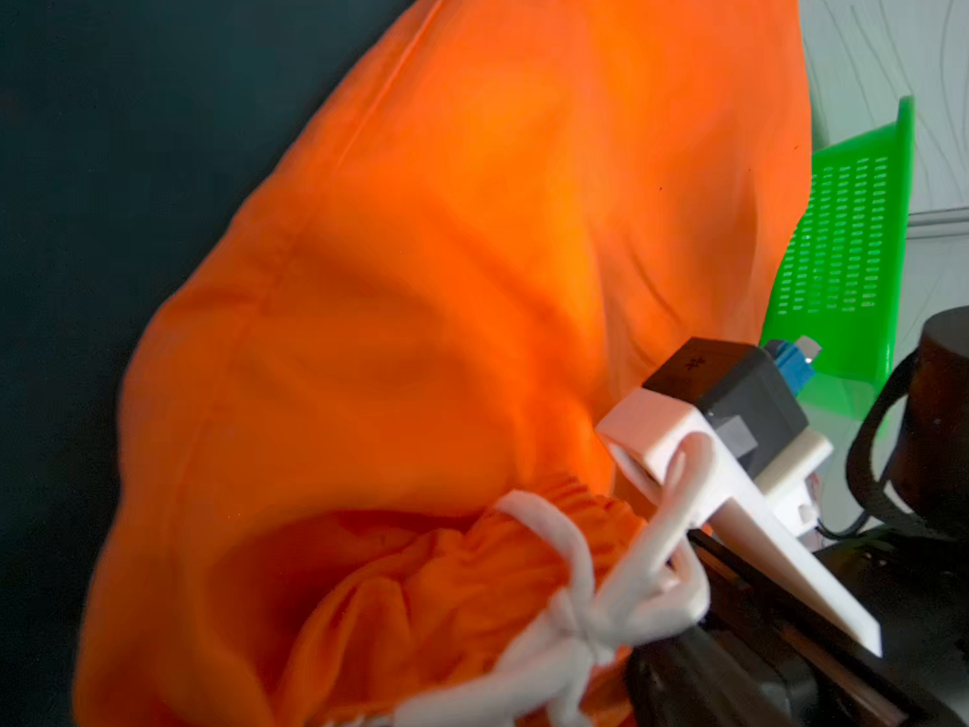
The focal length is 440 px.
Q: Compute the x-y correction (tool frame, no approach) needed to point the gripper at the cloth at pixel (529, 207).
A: 1.9 cm right, then 7.1 cm up
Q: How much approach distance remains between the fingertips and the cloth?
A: 6.0 cm
